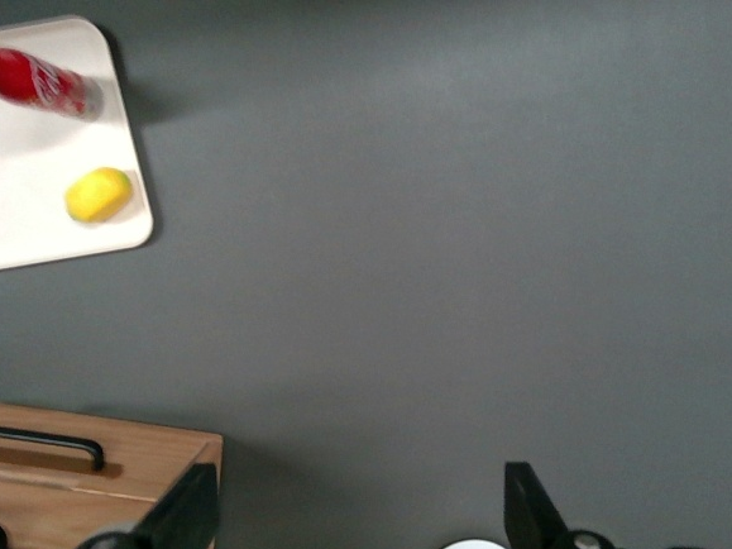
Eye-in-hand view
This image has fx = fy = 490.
Toward the yellow fruit near x=97, y=194, does the bottle need to move up or down in the image?
down
What is the camera-frame offset (left/right, up/down, forward/back) of the bottle near x=33, y=79 relative to the tray near x=25, y=153? Use cm. Roughly is fine.
right by 10; up by 3; back by 12
